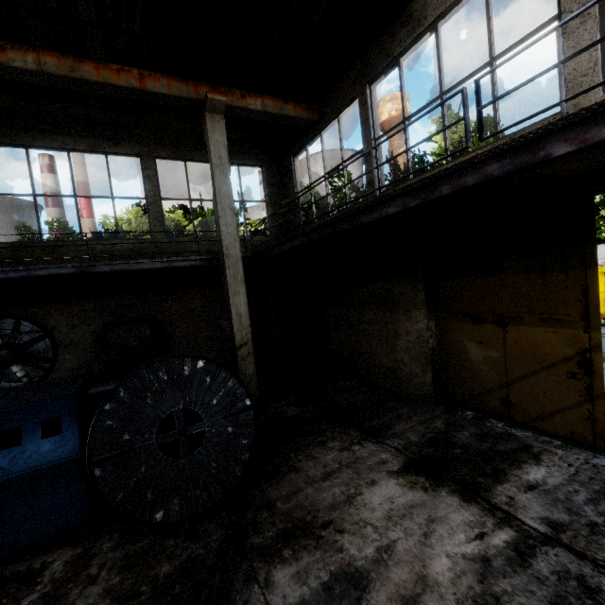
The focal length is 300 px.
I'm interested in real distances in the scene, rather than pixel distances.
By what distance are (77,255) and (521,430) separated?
1151 cm

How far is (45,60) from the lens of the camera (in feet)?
19.8

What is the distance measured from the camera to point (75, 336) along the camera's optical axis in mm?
8695

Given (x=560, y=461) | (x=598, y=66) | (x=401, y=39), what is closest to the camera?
(x=598, y=66)

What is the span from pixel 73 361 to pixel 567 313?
11508 millimetres

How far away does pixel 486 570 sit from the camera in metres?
3.02

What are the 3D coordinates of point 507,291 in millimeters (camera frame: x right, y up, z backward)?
(3660, 194, -5410)

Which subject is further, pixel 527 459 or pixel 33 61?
pixel 33 61

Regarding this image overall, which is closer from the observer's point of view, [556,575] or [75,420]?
[556,575]

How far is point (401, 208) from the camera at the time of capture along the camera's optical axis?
3.84 m

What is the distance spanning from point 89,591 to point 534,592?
449 cm

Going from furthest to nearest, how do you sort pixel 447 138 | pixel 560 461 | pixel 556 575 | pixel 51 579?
pixel 447 138
pixel 560 461
pixel 51 579
pixel 556 575

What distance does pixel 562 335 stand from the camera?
477cm

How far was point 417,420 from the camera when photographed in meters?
6.20

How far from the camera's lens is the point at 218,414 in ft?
14.1

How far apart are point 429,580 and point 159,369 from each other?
3891 mm

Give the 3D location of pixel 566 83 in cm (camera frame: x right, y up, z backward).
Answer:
(359, 297, -411)

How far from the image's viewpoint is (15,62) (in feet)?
19.1

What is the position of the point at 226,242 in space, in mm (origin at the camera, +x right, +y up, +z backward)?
(-1953, 1540, -7762)

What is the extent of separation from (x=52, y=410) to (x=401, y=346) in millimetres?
6713

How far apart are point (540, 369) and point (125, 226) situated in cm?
1630

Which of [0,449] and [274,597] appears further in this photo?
[0,449]

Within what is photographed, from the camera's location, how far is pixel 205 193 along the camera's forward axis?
2977 inches
